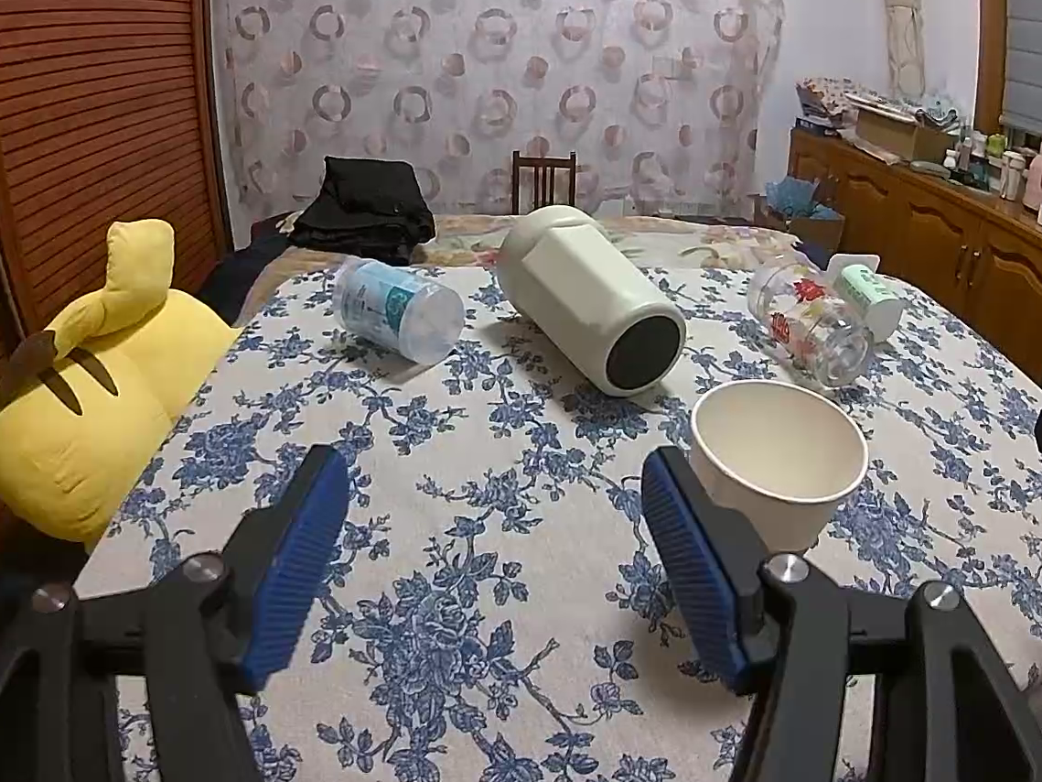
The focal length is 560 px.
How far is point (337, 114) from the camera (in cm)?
204.0
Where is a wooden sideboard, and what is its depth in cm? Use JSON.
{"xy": [950, 233], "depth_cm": 122.5}
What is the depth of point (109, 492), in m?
0.45
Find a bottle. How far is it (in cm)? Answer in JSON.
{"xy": [392, 308], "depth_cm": 36.0}
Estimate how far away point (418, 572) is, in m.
0.22
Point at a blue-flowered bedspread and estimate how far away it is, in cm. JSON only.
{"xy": [493, 709], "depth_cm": 16.4}
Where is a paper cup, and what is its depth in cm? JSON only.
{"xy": [773, 452], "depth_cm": 20.1}
